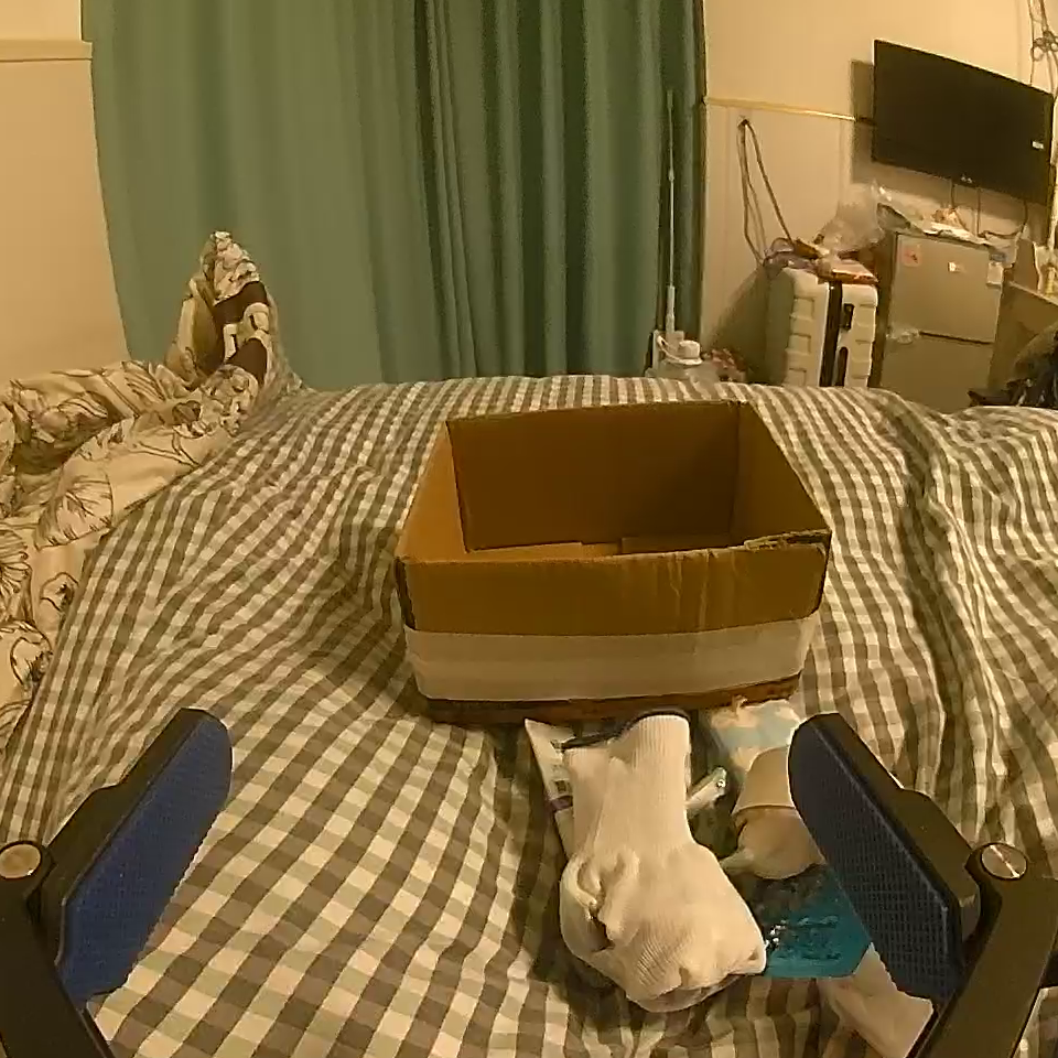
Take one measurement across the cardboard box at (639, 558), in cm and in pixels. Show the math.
Actual size ≈ 21.1 cm
Edges: (397, 577), (828, 544)
Apparent size = sqrt((828 - 397)^2 + (577 - 544)^2) = 432 px
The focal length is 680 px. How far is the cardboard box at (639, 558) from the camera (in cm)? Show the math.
Depth = focal length * actual size / apparent size = 680 * 21.1 / 432 = 33.2 cm
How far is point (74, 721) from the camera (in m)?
0.351
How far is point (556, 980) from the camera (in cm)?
23.3
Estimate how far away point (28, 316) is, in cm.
58.4
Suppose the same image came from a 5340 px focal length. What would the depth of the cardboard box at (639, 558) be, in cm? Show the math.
Depth = focal length * actual size / apparent size = 5340 * 21.1 / 432 = 260.8 cm
